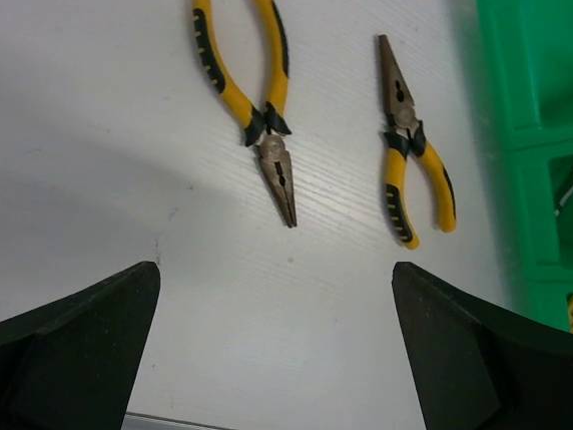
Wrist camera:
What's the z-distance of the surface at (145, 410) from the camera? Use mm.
284 mm

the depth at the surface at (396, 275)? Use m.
0.146 m

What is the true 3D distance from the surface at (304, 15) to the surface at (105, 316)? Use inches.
9.5 in

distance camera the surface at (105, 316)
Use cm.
10.7 cm

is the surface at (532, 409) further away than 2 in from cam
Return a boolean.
true

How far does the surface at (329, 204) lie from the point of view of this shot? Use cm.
30.1 cm

